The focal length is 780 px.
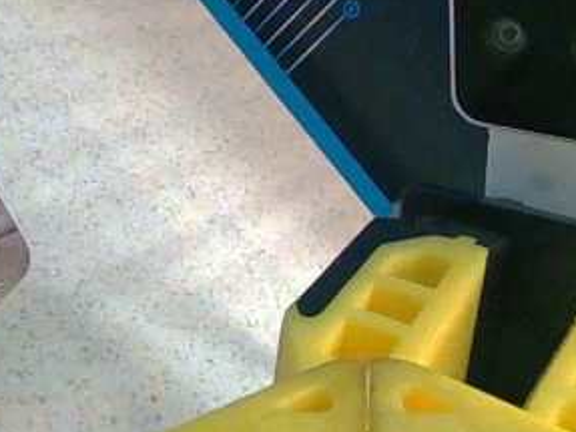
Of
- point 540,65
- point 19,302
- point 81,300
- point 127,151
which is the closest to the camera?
point 540,65

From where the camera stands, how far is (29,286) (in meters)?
0.41

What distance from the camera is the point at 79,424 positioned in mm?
387

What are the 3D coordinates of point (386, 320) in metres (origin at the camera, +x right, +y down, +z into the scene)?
(0.017, 0.018, 0.136)

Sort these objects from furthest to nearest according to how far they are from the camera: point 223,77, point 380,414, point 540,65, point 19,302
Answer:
point 223,77 → point 19,302 → point 540,65 → point 380,414

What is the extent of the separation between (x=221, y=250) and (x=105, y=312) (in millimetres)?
116

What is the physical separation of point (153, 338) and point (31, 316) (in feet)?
0.23

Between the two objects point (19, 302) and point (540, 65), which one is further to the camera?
point (19, 302)

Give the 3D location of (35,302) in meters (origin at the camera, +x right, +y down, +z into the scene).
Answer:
(-0.126, 0.042, 0.410)

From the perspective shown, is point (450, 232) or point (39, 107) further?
point (39, 107)

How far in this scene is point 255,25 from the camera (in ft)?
2.62

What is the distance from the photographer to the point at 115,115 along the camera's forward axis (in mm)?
546

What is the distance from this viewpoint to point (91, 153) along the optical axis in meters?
0.51

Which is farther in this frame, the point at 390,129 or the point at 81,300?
the point at 390,129

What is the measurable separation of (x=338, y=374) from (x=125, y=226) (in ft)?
1.36

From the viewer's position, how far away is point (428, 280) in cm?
15.2

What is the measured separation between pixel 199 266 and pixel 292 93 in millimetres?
319

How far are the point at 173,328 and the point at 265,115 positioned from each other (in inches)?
10.89

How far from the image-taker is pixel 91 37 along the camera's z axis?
0.58 metres

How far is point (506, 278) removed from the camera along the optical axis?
0.16 metres

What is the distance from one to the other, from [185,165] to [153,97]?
6.5cm

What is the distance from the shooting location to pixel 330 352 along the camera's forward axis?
0.428 feet

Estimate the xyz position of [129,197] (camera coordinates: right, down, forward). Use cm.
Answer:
(-9.9, -1.3, 50.6)
